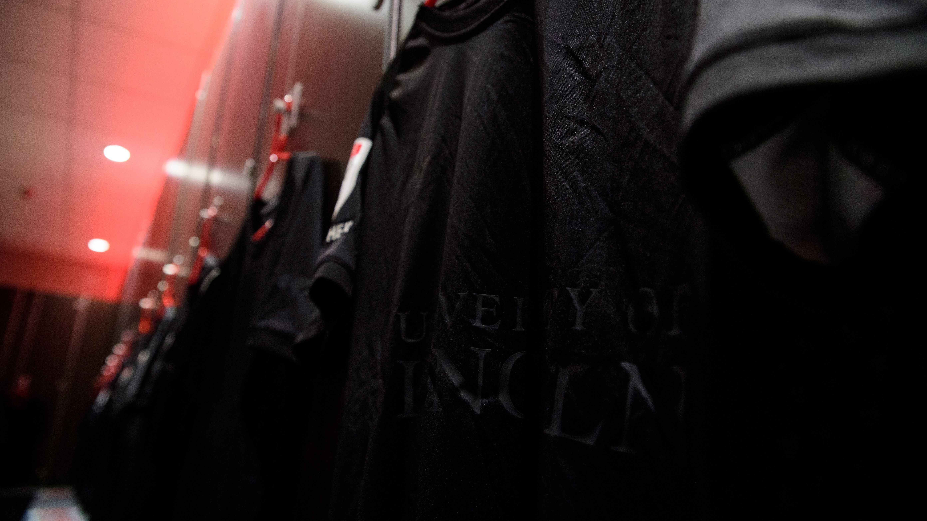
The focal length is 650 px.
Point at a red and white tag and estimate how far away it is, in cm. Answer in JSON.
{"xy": [352, 171], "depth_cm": 54.8}
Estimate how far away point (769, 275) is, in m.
0.328
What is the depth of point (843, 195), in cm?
31.1
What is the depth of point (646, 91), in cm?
38.5
